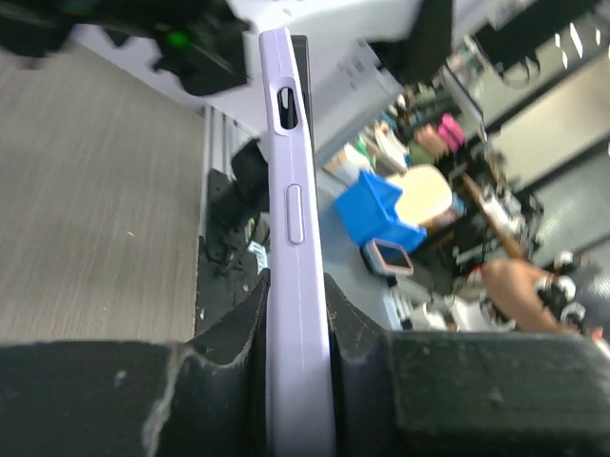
* **larger camera distance pixel (465, 302) or pixel (193, 161):** pixel (465, 302)
* **pixel (412, 247) camera range (cm):** 101
* **measured depth of pixel (255, 250) (cm):** 63
* **range pixel (50, 121) to pixel (412, 247) (cm):** 83
* **more distant of pixel (568, 187) / pixel (436, 185):** pixel (568, 187)
